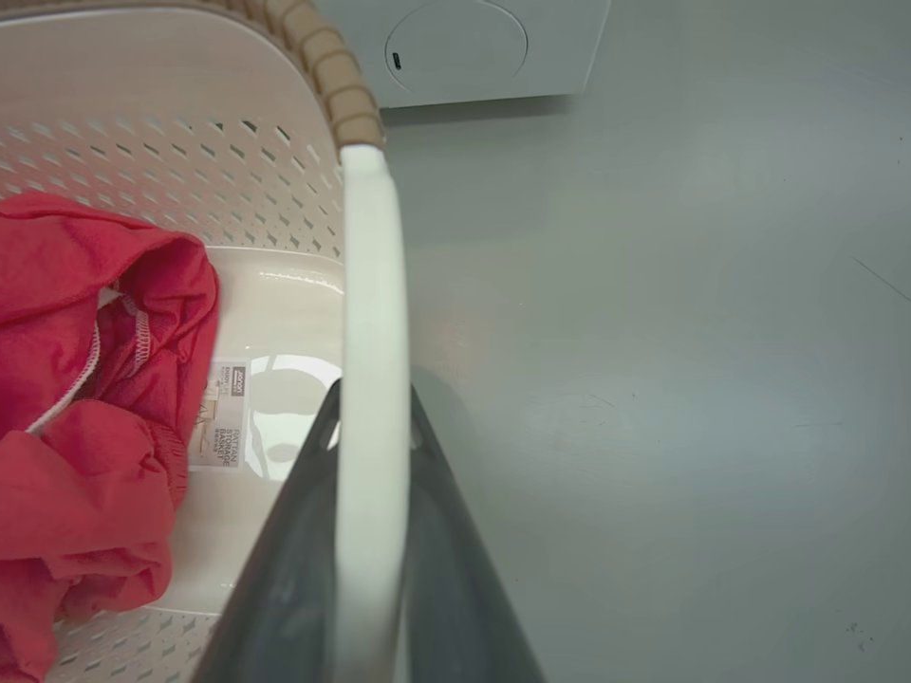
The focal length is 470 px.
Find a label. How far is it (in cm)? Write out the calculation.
Pixel: (218, 437)
Opposite edges: (215, 467), (221, 359)
Size in pixels = √((221 - 215)² + (467 - 359)²) = 108 px
Actual size ≈ 4.9 cm
Distance from the camera = focal length × actual size / size in pixels = 470 × 4.9 / 108 = 21.3 cm
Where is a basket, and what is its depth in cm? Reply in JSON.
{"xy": [172, 110], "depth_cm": 14.6}
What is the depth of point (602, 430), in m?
0.209
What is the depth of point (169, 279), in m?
0.200
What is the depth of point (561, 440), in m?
0.211
